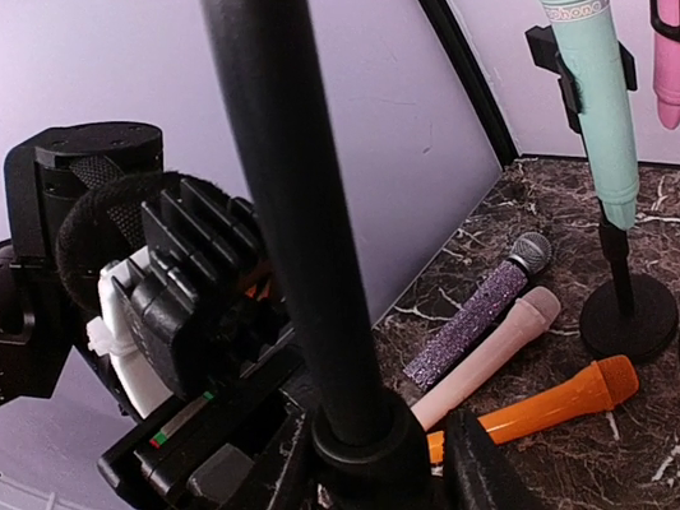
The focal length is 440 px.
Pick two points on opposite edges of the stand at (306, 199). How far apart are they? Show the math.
True span: about 1.1 cm
Edges: (257, 212), (343, 190)
Span in pixels = sqrt((343 - 257)^2 + (212 - 190)^2) = 89 px
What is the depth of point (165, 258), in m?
0.073
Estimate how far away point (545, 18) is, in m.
0.552
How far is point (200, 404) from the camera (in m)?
0.123
